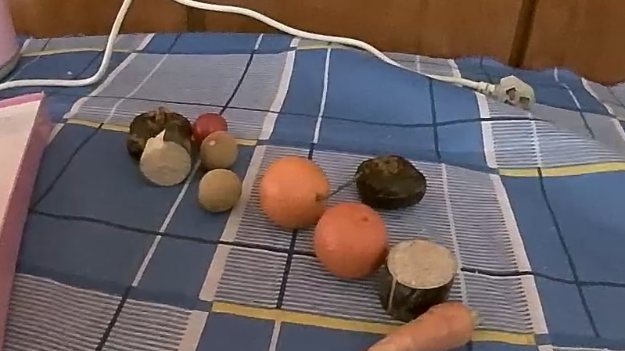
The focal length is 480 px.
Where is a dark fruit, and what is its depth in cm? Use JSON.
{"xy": [393, 182], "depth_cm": 28.7}
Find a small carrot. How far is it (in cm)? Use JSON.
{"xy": [414, 336], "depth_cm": 20.5}
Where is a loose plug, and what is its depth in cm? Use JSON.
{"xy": [516, 92], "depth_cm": 40.3}
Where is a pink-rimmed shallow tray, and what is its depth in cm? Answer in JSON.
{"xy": [4, 237], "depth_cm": 20.9}
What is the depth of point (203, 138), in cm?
32.0
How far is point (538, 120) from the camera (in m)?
0.35
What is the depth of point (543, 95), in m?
0.45
